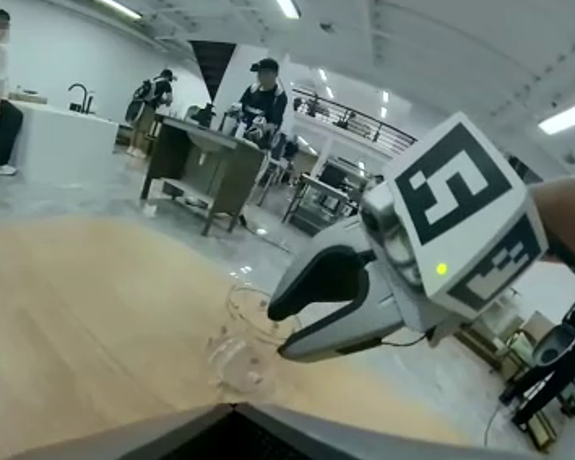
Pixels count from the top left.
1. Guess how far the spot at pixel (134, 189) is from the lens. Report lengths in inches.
It's roughly 81.5 inches from the lens.
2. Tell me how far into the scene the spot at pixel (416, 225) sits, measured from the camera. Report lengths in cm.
Depth: 13.3 centimeters.
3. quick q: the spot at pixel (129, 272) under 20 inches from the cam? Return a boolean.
true
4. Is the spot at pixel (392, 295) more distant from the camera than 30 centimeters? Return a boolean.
false
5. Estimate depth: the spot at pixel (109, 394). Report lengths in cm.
Somewhere near 14.0 centimeters.
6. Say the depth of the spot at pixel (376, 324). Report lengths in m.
0.149 meters or so.
